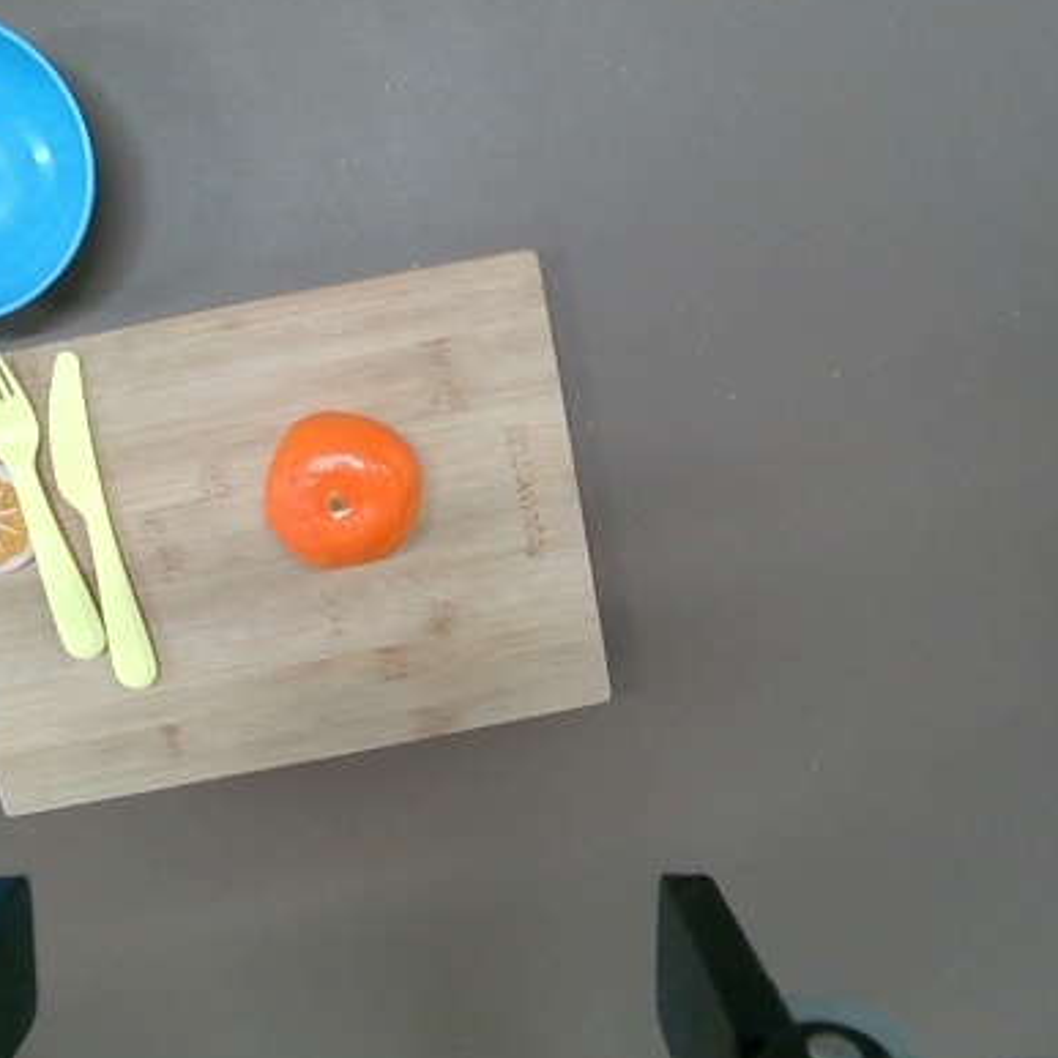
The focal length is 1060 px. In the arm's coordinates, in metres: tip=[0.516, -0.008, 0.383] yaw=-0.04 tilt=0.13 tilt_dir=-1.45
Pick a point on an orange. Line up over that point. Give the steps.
Orange: pixel (345, 490)
Spot straight below the gripper: (377, 482)
Gap right in the image ≈ -0.015 m
Gap up in the image ≈ -0.003 m
Image right, in the arm's axes = (cos(yaw), sin(yaw)) = (cos(-0.04), sin(-0.04)) = (0.999, -0.040)
Image up, in the arm's axes = (-sin(yaw), cos(yaw)) = (0.040, 0.999)
Move = gap right × image right + gap up × image up = -0.015 × (0.999, -0.040) + (-0.003) × (0.040, 0.999) = (-0.015, -0.002) m
Goal = tip + move = (0.516, -0.008) + (-0.015, -0.002) = (0.501, -0.010) m
Distance to move = √((-0.015)² + (-0.002)²) = 0.015 m
Lined up before moving (within 0.02 m)? 0.015 < 0.02, so yes
